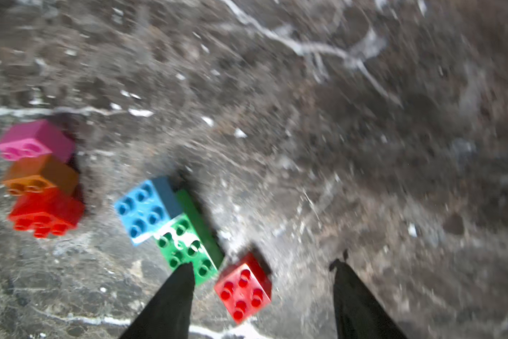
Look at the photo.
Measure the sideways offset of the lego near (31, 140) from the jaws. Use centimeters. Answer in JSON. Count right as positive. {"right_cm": -16.8}
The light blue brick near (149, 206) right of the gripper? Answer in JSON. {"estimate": false}
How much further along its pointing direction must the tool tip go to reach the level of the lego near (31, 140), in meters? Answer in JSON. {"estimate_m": 0.093}
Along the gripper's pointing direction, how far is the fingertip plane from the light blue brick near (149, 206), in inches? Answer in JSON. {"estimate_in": 2.6}
